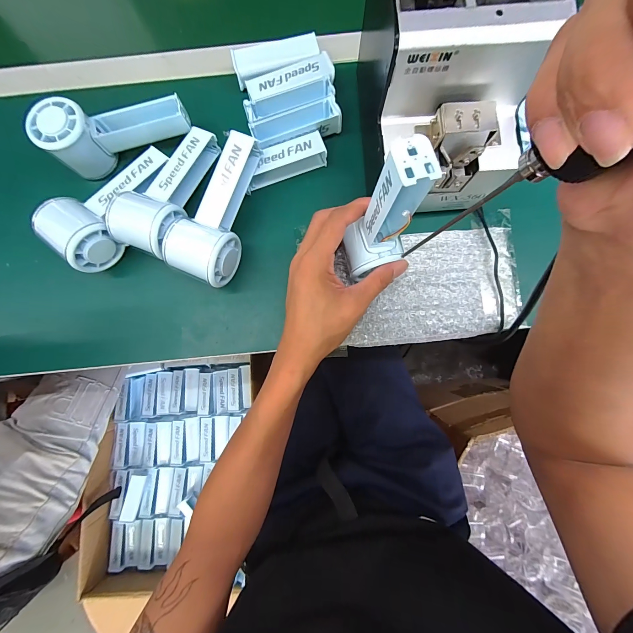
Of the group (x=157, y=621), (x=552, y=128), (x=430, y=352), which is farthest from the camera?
(x=430, y=352)

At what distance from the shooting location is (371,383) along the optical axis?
0.447m

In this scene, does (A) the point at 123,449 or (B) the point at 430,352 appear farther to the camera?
(B) the point at 430,352

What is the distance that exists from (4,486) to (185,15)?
2.043m

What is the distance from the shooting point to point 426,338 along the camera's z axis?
12.17 inches

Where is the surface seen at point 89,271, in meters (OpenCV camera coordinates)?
(-0.243, -0.048, 0.307)

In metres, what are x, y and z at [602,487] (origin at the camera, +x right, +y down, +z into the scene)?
(0.203, 0.122, 0.203)

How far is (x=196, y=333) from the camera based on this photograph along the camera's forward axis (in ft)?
1.049

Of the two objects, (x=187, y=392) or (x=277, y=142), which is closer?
(x=277, y=142)

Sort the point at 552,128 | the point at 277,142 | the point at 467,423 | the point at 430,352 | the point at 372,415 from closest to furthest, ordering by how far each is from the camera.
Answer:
the point at 552,128
the point at 277,142
the point at 372,415
the point at 467,423
the point at 430,352

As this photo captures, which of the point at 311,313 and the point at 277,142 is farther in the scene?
the point at 277,142

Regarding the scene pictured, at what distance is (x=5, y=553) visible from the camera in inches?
16.85

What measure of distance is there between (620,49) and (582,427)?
9.07 inches

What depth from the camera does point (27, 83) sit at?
340mm

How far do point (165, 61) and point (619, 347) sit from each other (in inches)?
21.17

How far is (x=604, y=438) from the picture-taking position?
205mm

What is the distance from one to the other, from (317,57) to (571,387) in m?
0.410

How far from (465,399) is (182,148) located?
0.727 metres

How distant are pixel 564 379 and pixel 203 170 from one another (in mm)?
386

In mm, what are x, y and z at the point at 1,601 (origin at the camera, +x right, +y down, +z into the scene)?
(-479, 433, 435)

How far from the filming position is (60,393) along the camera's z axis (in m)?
0.516

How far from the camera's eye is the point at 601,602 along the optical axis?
18.6cm

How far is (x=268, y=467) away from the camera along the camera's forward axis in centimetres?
30.4
